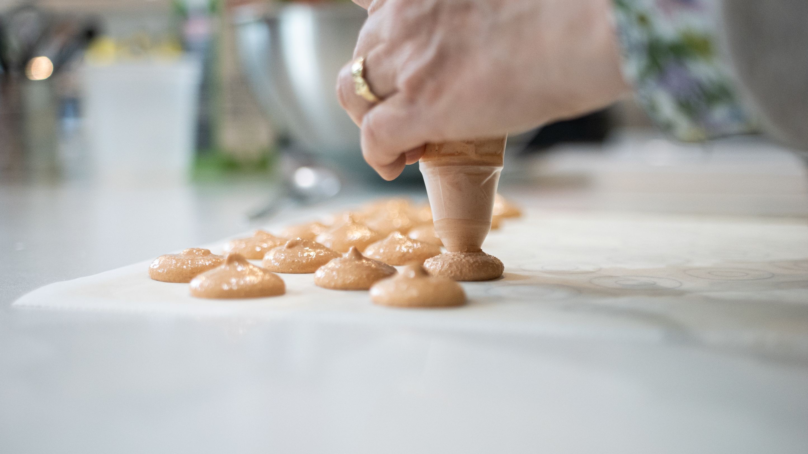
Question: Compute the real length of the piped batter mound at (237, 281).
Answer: It measures roughly 3.7 cm.

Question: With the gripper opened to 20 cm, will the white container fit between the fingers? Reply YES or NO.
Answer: YES

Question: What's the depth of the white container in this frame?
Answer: The white container sits about 122.7 cm away.

